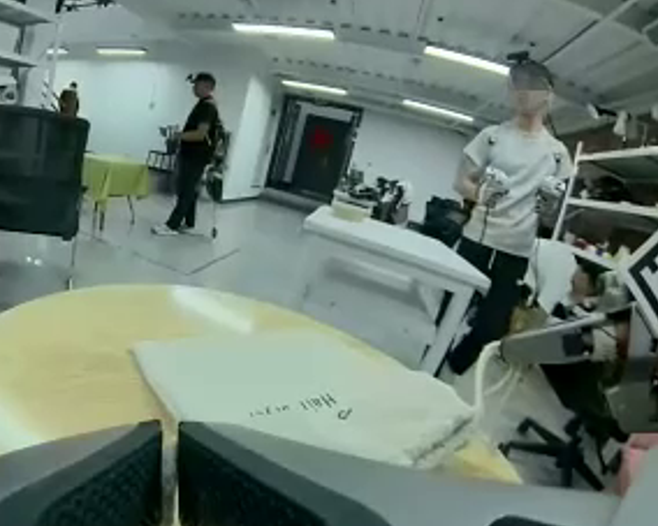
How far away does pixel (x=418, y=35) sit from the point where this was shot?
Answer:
Approximately 4.30 m
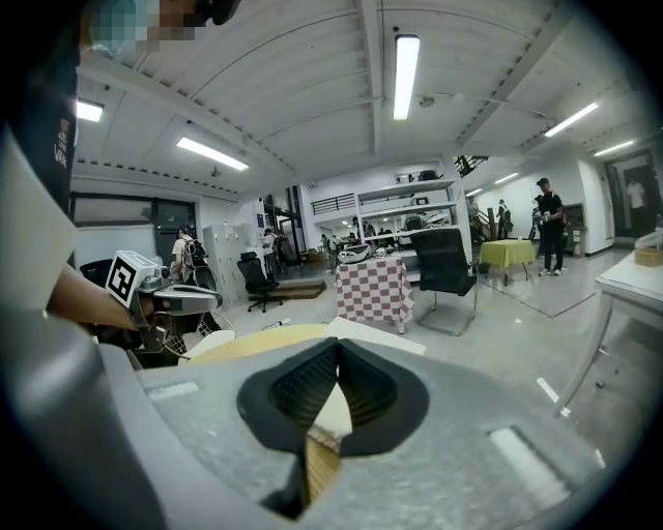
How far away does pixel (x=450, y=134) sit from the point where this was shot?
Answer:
Approximately 2.26 m
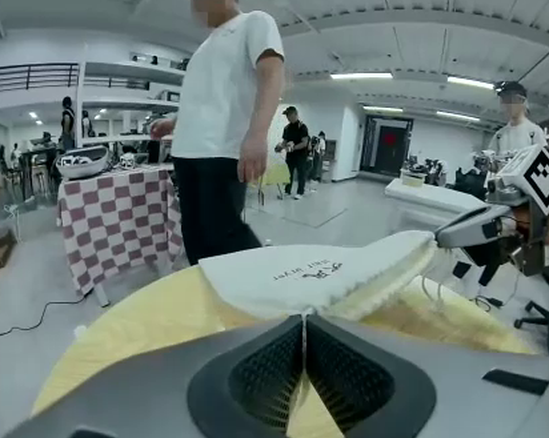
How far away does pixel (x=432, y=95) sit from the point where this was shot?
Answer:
Approximately 3.81 m
